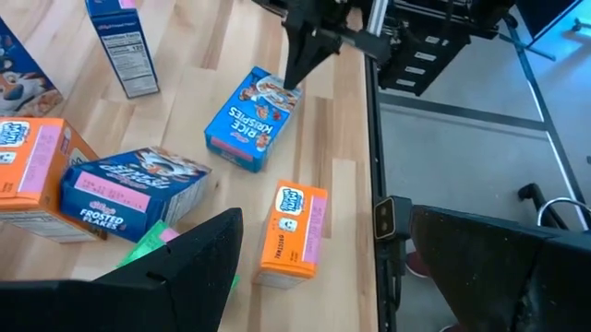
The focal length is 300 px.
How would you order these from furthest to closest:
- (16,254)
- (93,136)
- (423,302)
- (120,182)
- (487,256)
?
(423,302), (93,136), (16,254), (120,182), (487,256)

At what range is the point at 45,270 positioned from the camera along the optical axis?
0.297 meters

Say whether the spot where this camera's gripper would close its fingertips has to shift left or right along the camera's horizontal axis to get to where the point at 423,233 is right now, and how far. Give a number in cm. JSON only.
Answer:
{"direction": "right", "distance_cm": 3.1}

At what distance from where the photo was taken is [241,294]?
1.072 ft

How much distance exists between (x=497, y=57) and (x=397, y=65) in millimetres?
2254

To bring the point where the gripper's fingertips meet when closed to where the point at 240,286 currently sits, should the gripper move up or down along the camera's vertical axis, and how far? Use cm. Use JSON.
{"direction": "down", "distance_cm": 11.1}

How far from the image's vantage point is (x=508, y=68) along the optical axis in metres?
2.325

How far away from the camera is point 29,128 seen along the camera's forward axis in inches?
8.73

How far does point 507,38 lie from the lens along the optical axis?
253.4 centimetres

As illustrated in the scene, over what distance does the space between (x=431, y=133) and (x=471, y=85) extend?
64.7 cm

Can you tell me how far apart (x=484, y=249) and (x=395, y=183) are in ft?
5.206

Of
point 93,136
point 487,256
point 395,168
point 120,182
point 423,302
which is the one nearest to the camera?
point 487,256

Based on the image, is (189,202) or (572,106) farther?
(572,106)

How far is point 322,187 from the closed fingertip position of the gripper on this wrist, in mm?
287

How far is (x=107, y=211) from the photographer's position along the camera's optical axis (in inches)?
8.68

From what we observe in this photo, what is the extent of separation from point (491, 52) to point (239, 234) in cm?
293.8

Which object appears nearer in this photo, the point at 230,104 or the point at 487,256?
the point at 487,256

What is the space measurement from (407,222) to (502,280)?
283 mm

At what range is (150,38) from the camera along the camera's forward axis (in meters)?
0.440

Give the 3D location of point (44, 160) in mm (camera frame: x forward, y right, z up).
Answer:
(212, -182, 6)

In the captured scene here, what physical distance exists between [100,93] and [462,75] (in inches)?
92.70

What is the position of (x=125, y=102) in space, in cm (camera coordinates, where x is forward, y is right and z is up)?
(38.7, -22.6, 8.7)

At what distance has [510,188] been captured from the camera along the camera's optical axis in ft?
5.744

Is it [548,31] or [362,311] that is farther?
[548,31]

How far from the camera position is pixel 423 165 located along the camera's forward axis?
5.527ft

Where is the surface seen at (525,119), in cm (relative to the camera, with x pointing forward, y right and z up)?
(208.2, 160.2, 35.0)

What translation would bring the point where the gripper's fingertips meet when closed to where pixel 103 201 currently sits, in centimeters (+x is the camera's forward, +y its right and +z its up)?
(11.0, -15.4, -0.5)
